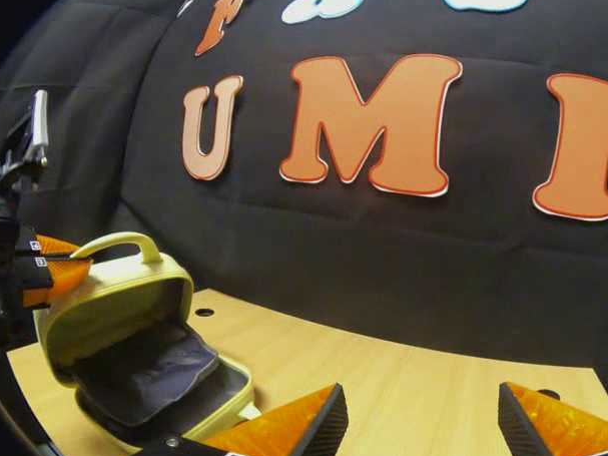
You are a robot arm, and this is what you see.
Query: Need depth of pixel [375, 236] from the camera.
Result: 630 millimeters
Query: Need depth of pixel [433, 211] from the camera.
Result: 554 millimeters
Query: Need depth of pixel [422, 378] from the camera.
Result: 527 millimeters
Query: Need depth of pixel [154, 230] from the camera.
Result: 1065 millimeters
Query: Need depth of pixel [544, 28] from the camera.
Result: 376 millimeters
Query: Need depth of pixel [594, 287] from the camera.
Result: 403 millimeters
